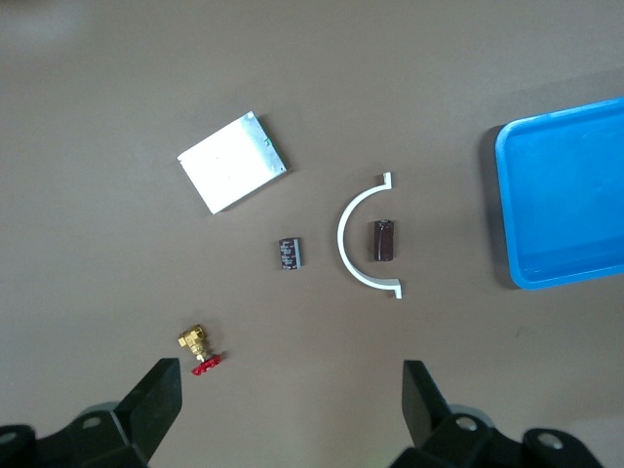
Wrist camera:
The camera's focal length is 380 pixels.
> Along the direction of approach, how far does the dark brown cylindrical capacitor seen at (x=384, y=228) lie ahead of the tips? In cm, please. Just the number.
42.1
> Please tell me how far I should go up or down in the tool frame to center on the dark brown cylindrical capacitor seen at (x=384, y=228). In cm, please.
up: 4.0
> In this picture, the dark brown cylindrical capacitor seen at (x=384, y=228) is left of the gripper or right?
right
